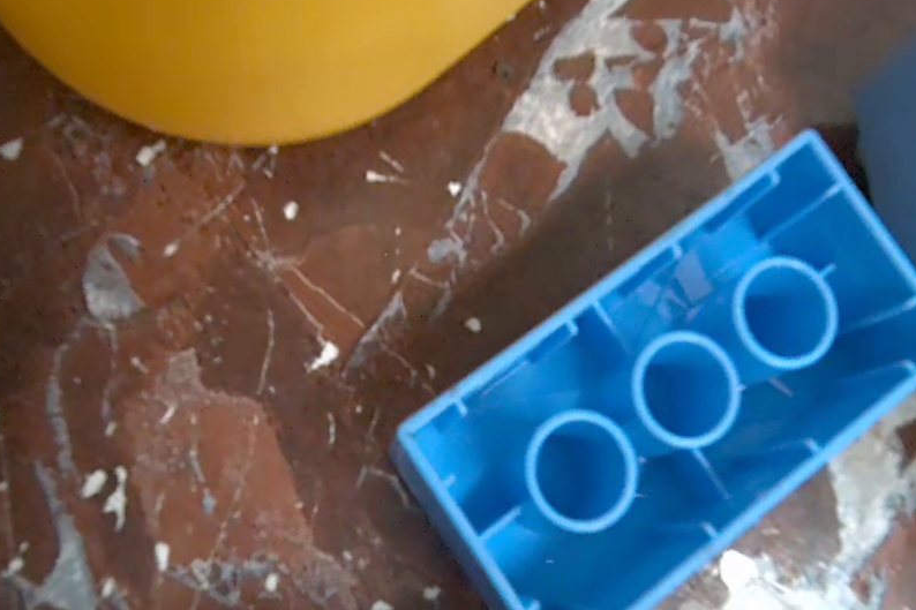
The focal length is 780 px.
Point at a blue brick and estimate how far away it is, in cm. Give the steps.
Position in the image: (609, 452)
Opposite edges: (465, 566), (899, 252)
Size in the image = √((899 − 465)² + (566 − 252)²) = 536 px
Real size ≈ 6.5 cm
Distance = focal length × real size / size in the image = 780 × 6.5 / 536 = 9.5 cm
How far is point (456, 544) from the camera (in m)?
0.10
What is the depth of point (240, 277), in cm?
11.2
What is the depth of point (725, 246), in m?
0.10
